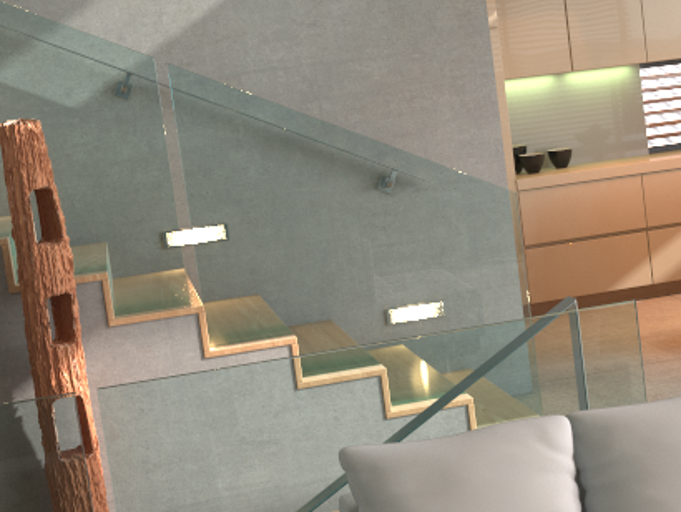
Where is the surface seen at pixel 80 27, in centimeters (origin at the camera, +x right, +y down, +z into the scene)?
(-115, -102, 677)

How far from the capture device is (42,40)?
546cm

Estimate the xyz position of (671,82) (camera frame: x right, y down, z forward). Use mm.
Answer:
(2328, -1225, 10149)

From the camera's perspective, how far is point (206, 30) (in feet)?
22.5

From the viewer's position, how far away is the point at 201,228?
18.4 feet

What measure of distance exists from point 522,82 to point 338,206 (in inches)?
175

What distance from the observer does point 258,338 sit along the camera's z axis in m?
5.67

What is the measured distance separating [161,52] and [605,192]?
359cm

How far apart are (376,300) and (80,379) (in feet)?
3.79

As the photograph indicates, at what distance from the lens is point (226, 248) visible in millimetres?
5625

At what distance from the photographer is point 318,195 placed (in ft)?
18.6

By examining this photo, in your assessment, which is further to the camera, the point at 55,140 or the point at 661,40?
the point at 661,40

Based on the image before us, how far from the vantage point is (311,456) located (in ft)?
11.7

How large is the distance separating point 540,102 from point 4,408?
6.89m

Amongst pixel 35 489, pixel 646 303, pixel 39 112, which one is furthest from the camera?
pixel 646 303

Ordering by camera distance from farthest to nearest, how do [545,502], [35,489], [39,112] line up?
[39,112]
[35,489]
[545,502]

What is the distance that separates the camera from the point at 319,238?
5675 mm

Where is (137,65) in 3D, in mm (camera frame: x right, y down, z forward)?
(-737, -698, 5516)

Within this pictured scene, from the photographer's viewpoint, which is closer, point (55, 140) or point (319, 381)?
point (319, 381)

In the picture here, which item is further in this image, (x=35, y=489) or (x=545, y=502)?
(x=35, y=489)

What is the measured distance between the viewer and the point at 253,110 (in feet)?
18.4

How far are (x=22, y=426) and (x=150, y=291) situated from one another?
2.15 meters

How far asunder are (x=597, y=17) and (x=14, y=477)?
22.3ft
